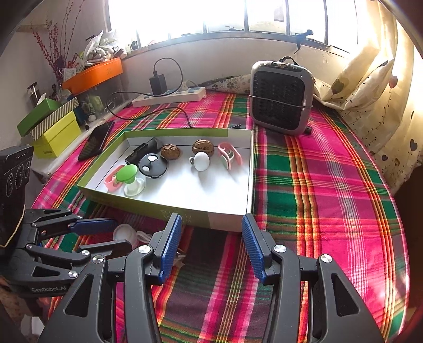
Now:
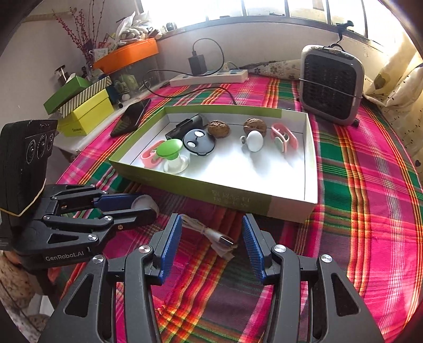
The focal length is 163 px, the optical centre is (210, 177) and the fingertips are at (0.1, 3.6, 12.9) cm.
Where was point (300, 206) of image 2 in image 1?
[235, 219]
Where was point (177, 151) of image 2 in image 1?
[133, 176]
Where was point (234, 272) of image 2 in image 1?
[186, 278]
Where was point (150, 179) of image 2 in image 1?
[113, 201]
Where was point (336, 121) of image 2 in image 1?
[286, 132]
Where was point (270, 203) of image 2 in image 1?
[208, 218]
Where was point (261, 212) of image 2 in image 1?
[205, 225]
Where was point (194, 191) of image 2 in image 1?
[148, 211]
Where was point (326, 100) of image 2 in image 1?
[274, 114]
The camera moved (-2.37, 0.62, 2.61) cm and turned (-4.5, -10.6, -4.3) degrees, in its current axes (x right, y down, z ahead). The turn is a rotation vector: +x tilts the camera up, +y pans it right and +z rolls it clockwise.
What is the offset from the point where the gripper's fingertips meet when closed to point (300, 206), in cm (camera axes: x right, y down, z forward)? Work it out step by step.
In image 1: (235, 219)
Lens distortion: too large to triangulate
Depth by eye ≈ 11.1 cm
Right of the camera ≈ 7.0 cm
Down from the camera ≈ 2.3 cm
From the fingertips = (right, down, depth) - fingertips = (7.0, 2.3, 11.1) - (0.1, 3.6, 12.9) = (6.9, -1.3, -1.8) cm
Would the fingertips close on that exact spot? no
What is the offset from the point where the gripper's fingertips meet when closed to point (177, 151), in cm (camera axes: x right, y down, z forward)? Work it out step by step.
In image 1: (133, 176)
Lens distortion: small
Corrected for the turn = (133, 176) rotated by (4.5, 10.6, 4.3) degrees = (168, 159)
Disparity in x = 168 - 177 = -9 px, too small to triangulate
Depth by eye ≈ 17.7 cm
Right of the camera = (x - centre x) × depth / focal length = (177 - 210) × 17.7 / 163 = -3.6 cm
Down from the camera = (y - centre y) × depth / focal length = (151 - 177) × 17.7 / 163 = -2.8 cm
From the fingertips = (right, down, depth) - fingertips = (-3.6, -2.8, 17.7) - (0.1, 3.6, 12.9) = (-3.7, -6.4, 4.8) cm
Would the fingertips close on that exact spot? no
